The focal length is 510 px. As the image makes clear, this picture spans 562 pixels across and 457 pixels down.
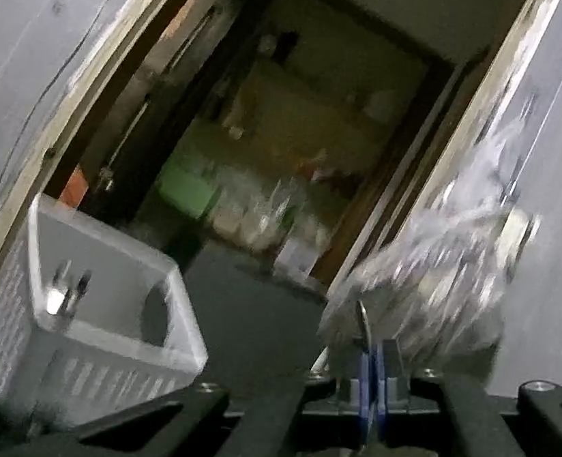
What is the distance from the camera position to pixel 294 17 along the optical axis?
223.1 cm

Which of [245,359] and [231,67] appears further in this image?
[231,67]

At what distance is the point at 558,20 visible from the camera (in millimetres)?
969

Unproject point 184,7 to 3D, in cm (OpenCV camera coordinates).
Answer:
(-37.7, -79.7, 171.3)

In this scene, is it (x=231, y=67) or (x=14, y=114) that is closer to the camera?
(x=14, y=114)

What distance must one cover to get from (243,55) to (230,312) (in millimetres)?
1320

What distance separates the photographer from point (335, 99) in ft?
7.255

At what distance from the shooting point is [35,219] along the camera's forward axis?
0.256m

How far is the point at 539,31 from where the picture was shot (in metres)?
0.969

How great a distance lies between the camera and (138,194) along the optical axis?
191.3cm

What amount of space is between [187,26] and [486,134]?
1199mm

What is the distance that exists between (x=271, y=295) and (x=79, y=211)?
78.0cm

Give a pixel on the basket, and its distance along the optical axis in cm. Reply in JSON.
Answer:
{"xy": [104, 349], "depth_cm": 23.4}

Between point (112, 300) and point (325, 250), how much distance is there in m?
1.849

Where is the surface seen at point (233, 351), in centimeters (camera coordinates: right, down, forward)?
(-12.8, 31.6, 128.7)

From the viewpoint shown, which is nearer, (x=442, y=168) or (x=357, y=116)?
(x=442, y=168)

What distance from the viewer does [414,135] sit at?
2133 mm

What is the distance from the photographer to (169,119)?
1737 millimetres

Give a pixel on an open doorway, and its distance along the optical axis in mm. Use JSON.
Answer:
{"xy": [309, 110], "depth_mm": 2201}
